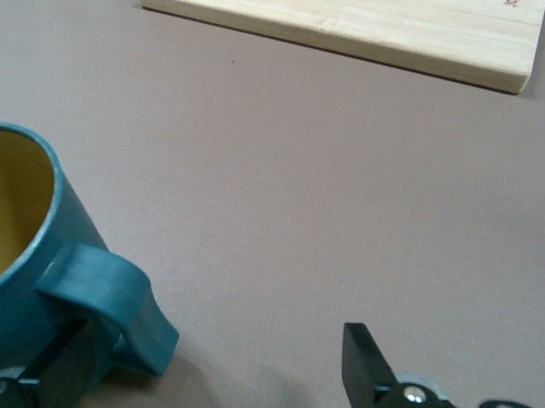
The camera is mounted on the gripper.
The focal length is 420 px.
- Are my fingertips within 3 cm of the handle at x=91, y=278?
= nope
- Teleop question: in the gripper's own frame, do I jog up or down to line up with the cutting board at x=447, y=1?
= up
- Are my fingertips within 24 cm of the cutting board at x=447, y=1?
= nope
